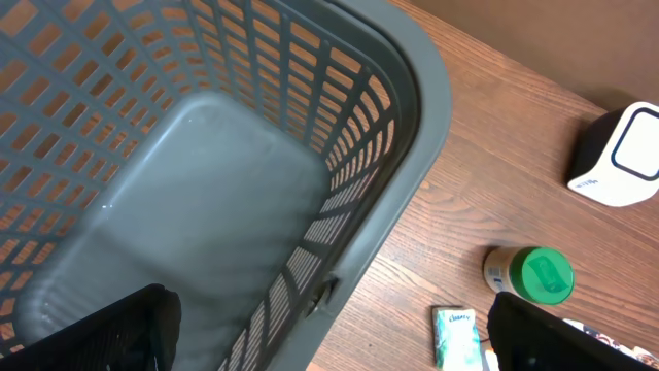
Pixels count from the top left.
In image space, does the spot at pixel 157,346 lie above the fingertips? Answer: No.
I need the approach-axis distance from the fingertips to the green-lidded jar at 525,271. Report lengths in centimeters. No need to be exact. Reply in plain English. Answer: Along where the gripper points, the separation between its tips and the green-lidded jar at 525,271 is 23 centimeters.
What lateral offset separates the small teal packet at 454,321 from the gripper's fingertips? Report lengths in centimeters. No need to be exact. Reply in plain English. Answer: In the left-right direction, the small teal packet at 454,321 is displaced from the claw by 16 centimeters to the right.
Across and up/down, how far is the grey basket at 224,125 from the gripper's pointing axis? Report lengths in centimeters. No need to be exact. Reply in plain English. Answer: The alignment correction needed for the grey basket at 224,125 in gripper coordinates is 14 centimeters to the left and 5 centimeters down.
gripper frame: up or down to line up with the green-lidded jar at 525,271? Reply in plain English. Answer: To aim directly at the green-lidded jar at 525,271, the end effector must shift, in its own frame, down.
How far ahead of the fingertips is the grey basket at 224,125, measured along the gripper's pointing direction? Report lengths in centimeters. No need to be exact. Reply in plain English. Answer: Only counting the approach direction, the grey basket at 224,125 is forward of the fingertip plane by 36 centimeters.
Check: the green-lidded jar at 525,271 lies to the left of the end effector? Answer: no
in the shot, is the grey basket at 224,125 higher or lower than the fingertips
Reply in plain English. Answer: The grey basket at 224,125 is higher in the shot.
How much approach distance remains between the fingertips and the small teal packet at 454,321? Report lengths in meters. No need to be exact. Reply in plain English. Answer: Looking down the gripper's axis, the fingertips are behind the small teal packet at 454,321 by 0.23 meters.
